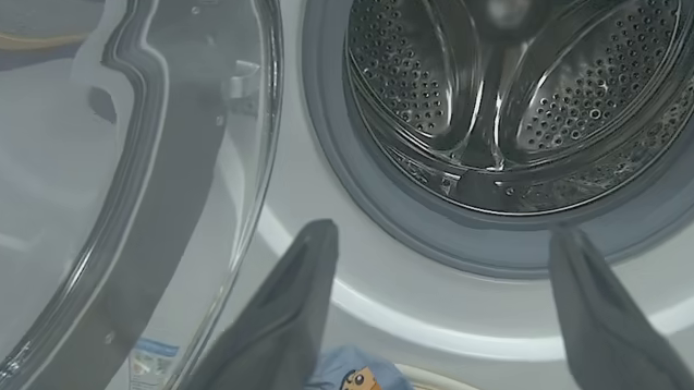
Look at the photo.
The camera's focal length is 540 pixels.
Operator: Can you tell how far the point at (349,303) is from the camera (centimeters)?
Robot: about 47.8 centimeters
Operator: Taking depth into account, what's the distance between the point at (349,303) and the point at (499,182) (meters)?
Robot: about 0.356 meters
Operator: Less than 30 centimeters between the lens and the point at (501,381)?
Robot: no
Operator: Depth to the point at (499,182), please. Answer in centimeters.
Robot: about 74.1 centimeters
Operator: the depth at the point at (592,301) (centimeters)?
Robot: about 7.9 centimeters
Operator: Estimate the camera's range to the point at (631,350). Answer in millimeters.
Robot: about 69 millimeters
